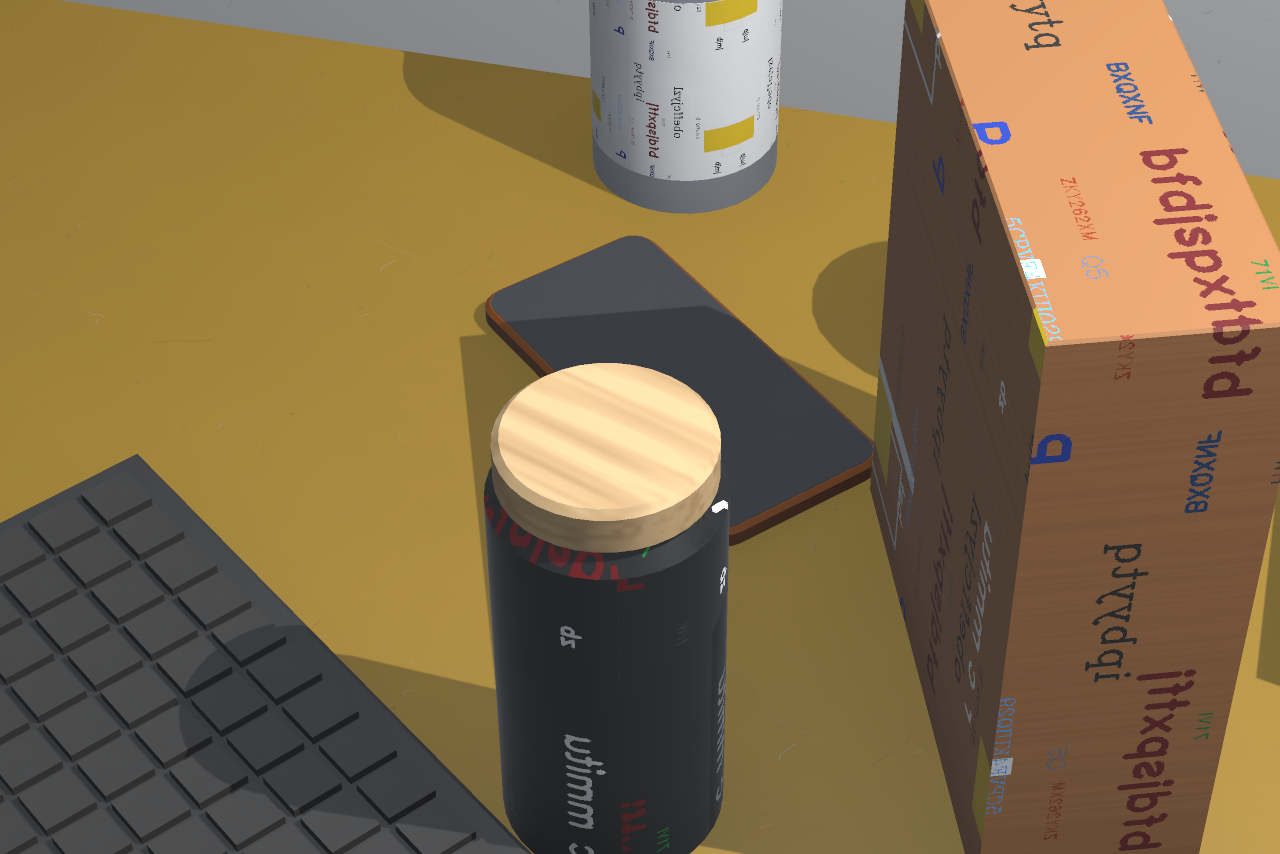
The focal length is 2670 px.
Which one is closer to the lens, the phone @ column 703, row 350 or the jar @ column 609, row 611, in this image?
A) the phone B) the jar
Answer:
B
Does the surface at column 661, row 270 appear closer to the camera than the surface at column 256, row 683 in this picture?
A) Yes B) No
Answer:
B
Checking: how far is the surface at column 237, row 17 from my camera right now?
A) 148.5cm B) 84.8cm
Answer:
A
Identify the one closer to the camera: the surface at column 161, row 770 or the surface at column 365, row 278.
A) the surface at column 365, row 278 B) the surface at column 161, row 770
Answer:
B
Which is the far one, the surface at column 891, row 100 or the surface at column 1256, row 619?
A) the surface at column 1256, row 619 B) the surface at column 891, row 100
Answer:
B
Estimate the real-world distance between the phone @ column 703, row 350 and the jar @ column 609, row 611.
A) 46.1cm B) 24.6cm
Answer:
B
